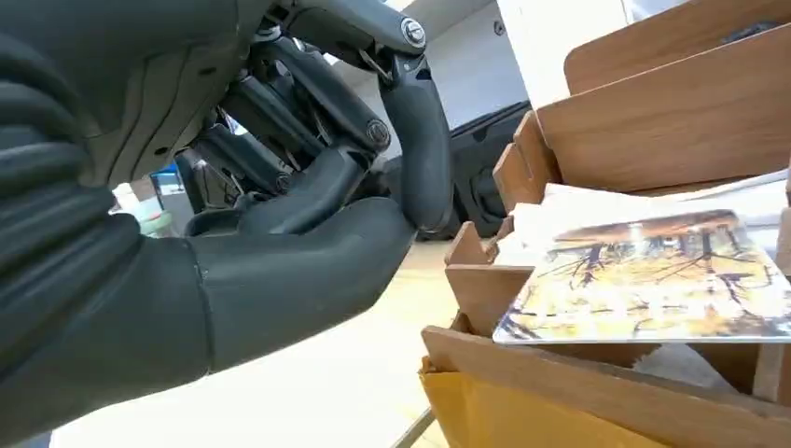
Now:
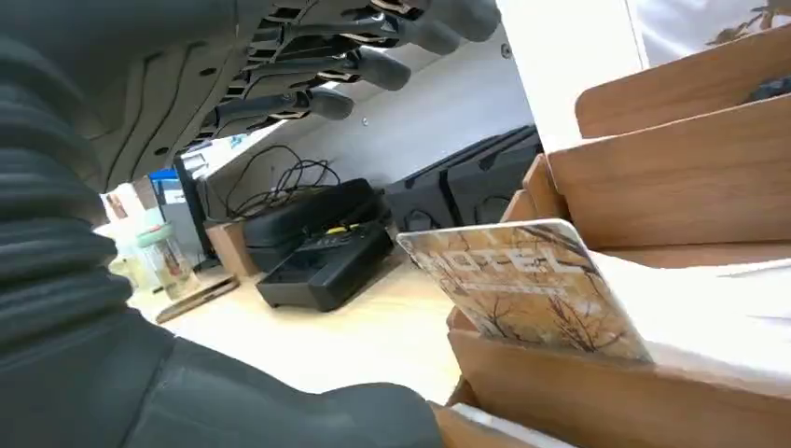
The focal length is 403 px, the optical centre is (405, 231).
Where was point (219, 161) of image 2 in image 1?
hidden
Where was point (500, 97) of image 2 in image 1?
[494, 75]
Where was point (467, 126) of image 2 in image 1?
[462, 105]
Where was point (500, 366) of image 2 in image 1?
[493, 292]
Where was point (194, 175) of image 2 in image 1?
[193, 164]
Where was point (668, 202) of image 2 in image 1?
[648, 147]
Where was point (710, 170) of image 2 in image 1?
[686, 113]
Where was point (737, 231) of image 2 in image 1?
[711, 170]
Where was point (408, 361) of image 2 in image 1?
[407, 323]
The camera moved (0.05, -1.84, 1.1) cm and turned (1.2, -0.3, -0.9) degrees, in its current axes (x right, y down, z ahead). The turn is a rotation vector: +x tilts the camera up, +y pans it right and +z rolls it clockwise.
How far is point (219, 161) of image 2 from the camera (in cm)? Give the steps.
In image 1: hidden, so can't triangulate
Depth by eye ≈ 81.0 cm
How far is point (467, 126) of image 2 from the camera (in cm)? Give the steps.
In image 1: (462, 105)
Lens distortion: small
Corrected for the turn = (462, 105) rotated by (-1.2, 0.3, 0.9) degrees = (466, 115)
Disparity in y = 115 - 126 = -11 px
Pixels from centre = 115 - 231 = -116 px
Depth = (focal length · move down - pixels from centre · move ahead) / disparity = (403 · (-1.84) - (-116) · 1.1) / (-11) = (-741.52 - (-127.6)) / (-11) = -613.92 / (-11) = 55.8 cm
